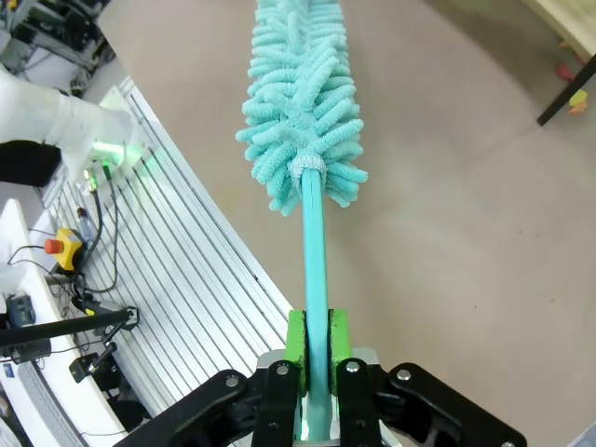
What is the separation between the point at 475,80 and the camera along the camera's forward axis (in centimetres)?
33.6

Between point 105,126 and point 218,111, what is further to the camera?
point 105,126

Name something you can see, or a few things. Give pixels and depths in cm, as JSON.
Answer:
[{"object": "handle", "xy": [315, 252], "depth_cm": 14.7}]

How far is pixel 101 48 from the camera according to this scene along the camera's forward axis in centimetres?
183.1

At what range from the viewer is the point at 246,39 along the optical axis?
466 mm

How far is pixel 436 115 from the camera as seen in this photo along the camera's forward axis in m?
0.359

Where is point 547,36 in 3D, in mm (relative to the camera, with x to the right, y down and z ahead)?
(334, -253, 288)

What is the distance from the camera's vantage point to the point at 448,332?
35.0cm

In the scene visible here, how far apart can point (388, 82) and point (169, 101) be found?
35.7 cm

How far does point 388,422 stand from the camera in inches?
3.84

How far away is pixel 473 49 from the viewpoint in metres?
0.335

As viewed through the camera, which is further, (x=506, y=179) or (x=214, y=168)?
(x=214, y=168)

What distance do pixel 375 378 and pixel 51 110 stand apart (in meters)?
0.670

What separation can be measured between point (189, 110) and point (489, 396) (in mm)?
588

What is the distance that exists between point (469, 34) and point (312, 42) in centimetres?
29.9

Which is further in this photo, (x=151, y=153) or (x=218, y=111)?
(x=151, y=153)

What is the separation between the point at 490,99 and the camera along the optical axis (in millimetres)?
330

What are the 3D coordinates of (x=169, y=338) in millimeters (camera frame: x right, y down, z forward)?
(-244, 216, 644)
